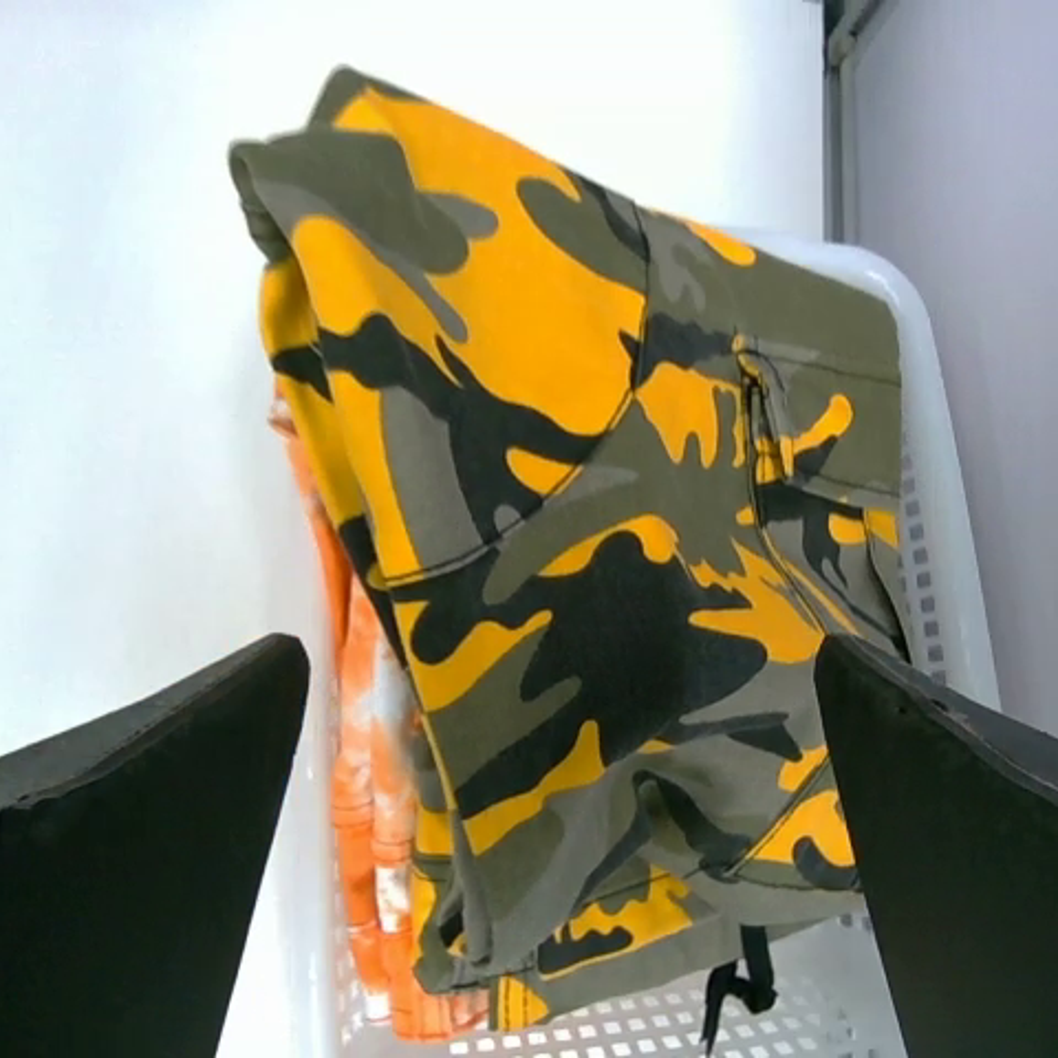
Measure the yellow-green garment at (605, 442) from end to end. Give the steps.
Actual span ≈ 29.6 cm
Edge pixels: (536, 154), (730, 960)
Span in the image = √((730 - 536)² + (960 - 154)²) = 829 px
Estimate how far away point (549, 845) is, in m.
0.198
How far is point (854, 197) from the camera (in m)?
0.540
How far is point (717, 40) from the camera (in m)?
0.524
